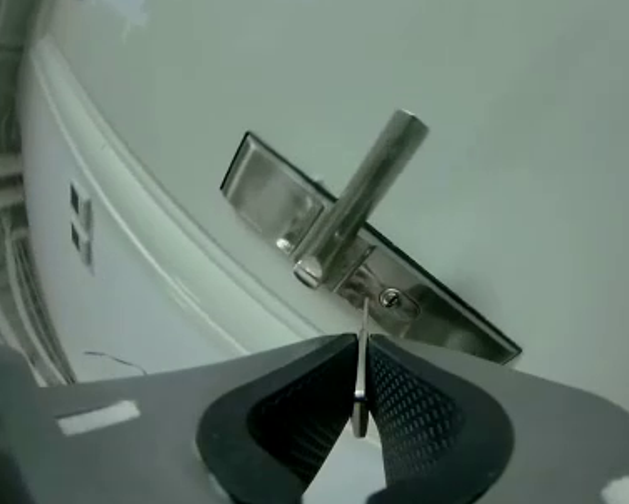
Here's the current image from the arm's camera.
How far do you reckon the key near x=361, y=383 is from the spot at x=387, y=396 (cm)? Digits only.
1.6
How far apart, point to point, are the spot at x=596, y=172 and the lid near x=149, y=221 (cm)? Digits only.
lid not found
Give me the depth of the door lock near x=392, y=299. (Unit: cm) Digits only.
20.0
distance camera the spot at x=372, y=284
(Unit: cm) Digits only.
20.2
